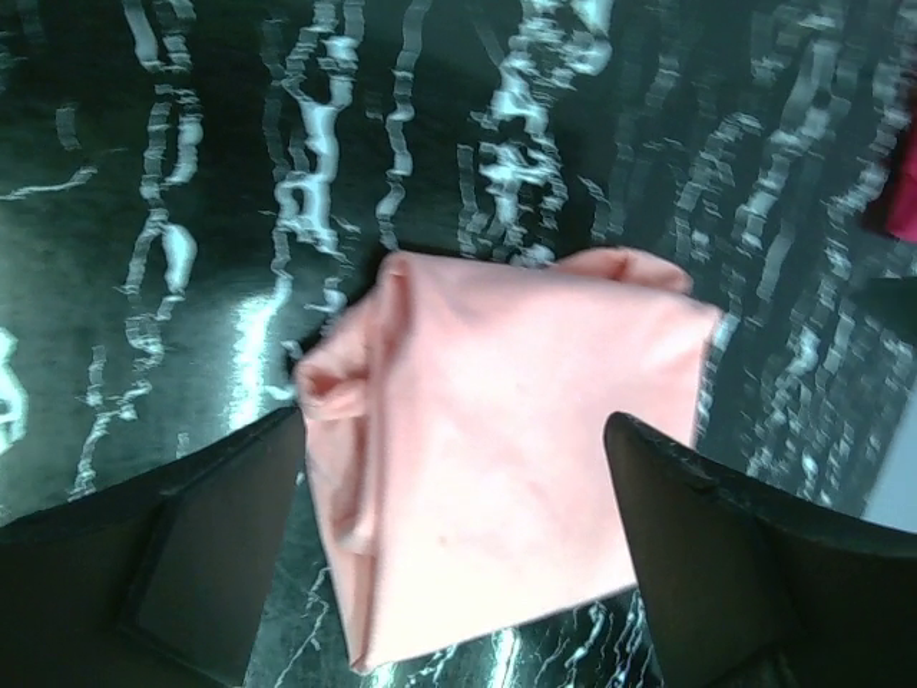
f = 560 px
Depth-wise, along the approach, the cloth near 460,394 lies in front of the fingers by 7.6 centimetres.
